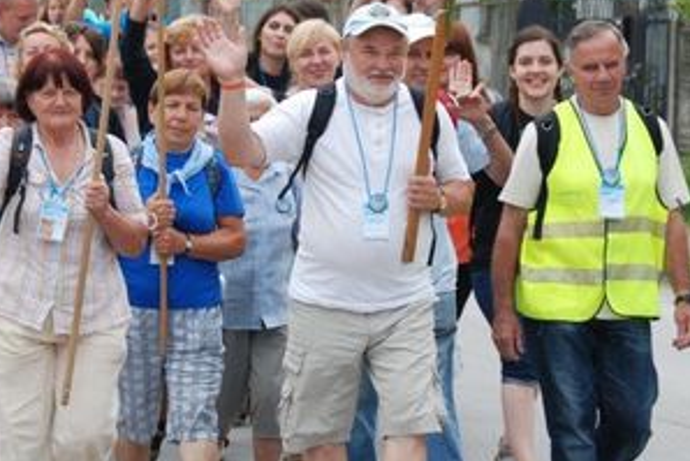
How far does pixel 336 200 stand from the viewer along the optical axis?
29.3 ft

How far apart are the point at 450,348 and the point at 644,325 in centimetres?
92

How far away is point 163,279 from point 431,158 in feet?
4.47

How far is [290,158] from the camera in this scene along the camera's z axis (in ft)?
29.5

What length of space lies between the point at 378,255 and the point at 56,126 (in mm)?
1168

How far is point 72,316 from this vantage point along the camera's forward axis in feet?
29.4

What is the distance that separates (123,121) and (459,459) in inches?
107

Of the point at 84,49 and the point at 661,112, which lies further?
the point at 661,112

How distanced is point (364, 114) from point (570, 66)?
921mm

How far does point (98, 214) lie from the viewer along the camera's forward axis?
29.2ft

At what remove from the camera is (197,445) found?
32.6 feet

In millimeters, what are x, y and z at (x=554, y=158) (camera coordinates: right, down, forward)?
(716, -246, 9379)

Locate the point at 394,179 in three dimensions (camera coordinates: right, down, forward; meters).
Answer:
(0.16, -0.17, 8.94)

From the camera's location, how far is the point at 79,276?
893 centimetres

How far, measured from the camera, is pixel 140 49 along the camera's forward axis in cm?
1188

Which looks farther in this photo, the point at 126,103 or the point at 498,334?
the point at 126,103

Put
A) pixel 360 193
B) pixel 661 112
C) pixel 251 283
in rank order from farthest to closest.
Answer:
pixel 661 112
pixel 251 283
pixel 360 193

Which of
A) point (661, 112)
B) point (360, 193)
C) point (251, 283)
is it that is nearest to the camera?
point (360, 193)

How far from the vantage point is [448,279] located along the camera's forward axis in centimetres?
994

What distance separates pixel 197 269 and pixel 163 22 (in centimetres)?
94

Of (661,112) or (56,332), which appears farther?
(661,112)

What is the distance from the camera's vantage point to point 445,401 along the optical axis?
973cm

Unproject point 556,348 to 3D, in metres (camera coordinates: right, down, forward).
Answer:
(0.72, 0.40, 9.36)
